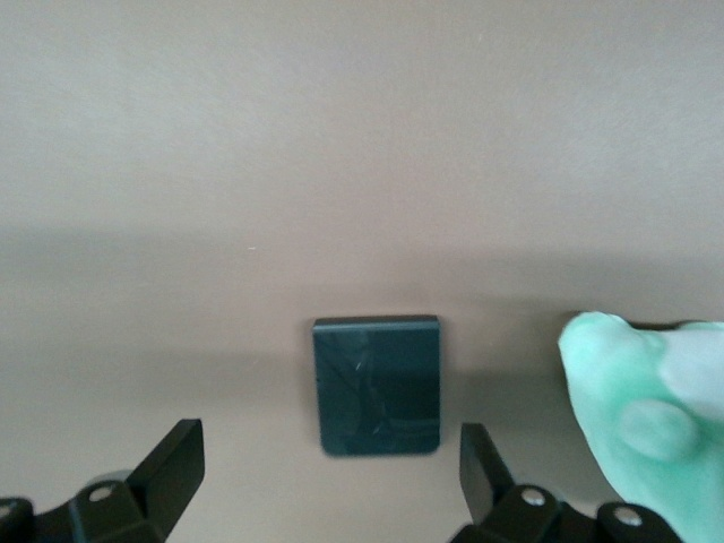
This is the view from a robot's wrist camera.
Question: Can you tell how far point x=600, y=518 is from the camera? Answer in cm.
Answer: Around 9.6 centimeters.

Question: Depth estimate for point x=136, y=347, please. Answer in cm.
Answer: Around 26.3 centimeters.

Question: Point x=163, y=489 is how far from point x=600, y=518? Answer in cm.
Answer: Around 11.1 centimeters.

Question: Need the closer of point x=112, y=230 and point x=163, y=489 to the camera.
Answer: Point x=163, y=489.

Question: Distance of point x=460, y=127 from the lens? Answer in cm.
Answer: Around 23.3 centimeters.

